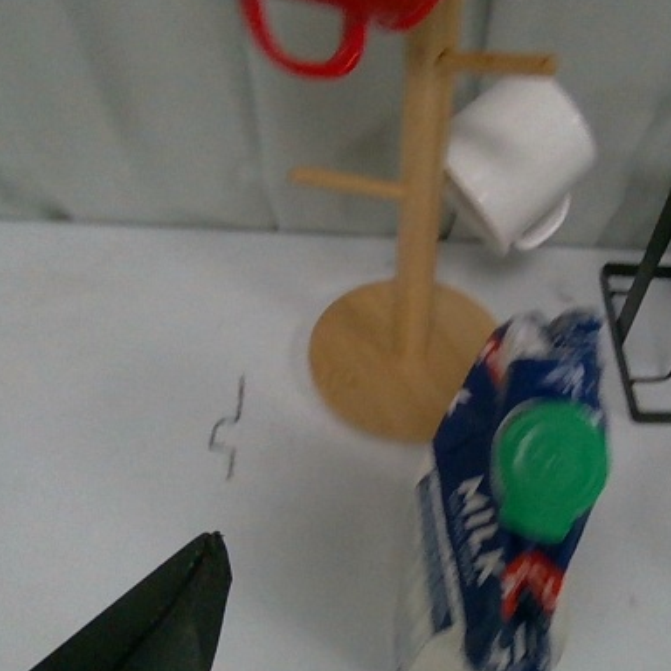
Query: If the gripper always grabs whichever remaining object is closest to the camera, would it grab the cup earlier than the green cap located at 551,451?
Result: no
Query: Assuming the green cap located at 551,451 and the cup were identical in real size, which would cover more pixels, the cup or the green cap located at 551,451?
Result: the green cap
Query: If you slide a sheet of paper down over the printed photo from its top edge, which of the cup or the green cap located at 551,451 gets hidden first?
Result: the cup
